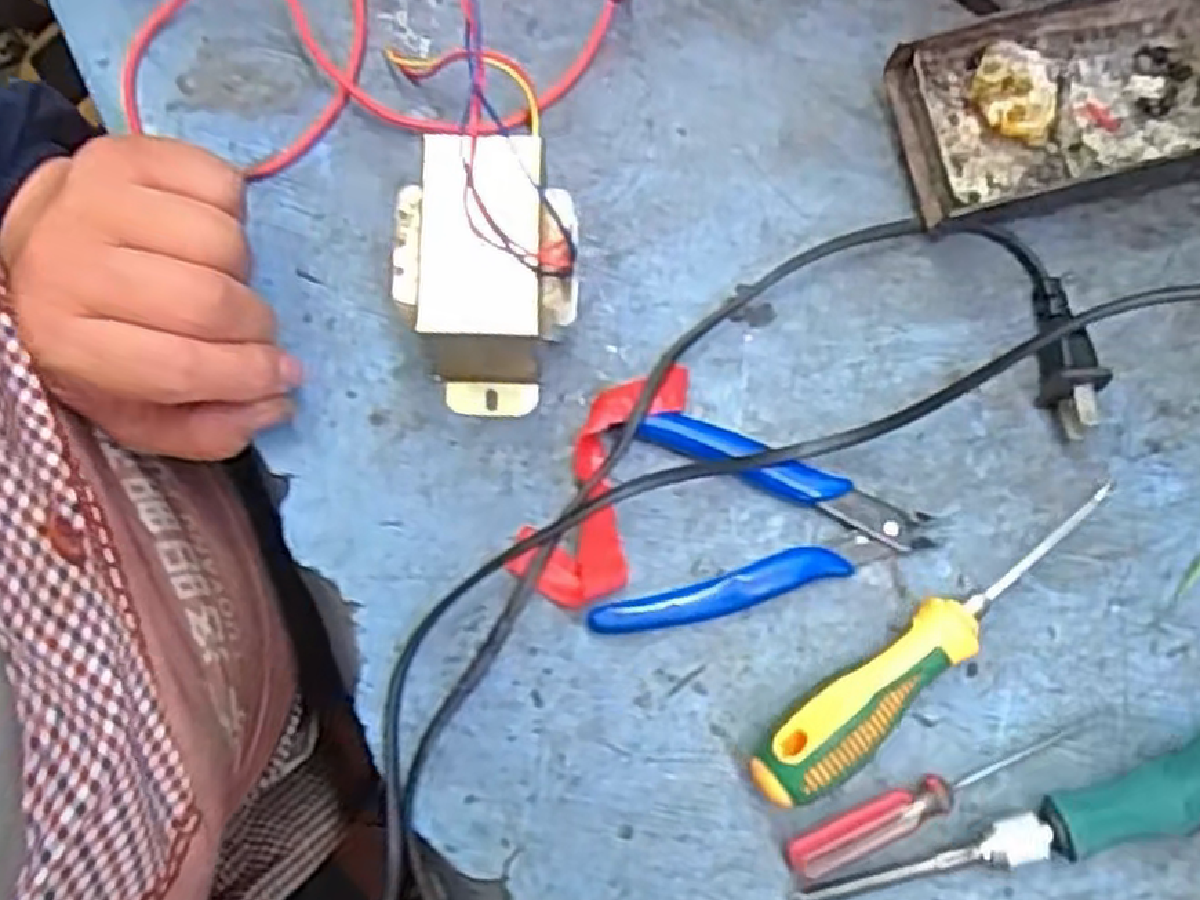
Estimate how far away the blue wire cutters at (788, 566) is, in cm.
37.3
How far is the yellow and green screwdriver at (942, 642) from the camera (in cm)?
35.7
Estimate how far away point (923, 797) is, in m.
0.349
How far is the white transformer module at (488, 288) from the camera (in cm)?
36.5
